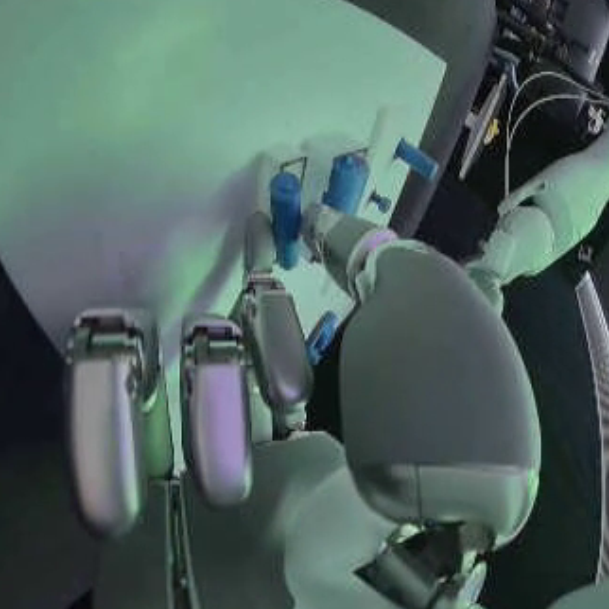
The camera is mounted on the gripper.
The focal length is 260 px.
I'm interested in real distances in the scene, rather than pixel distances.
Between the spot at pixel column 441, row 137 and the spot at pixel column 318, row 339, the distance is 364 millimeters.
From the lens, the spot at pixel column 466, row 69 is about 307 millimeters away.
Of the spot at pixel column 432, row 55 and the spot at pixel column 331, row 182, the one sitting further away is the spot at pixel column 432, row 55.
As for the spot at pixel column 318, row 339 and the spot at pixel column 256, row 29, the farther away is the spot at pixel column 318, row 339.
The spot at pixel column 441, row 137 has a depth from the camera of 383 millimeters.
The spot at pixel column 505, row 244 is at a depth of 303 millimeters.
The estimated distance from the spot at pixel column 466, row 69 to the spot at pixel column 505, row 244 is 254 millimeters.
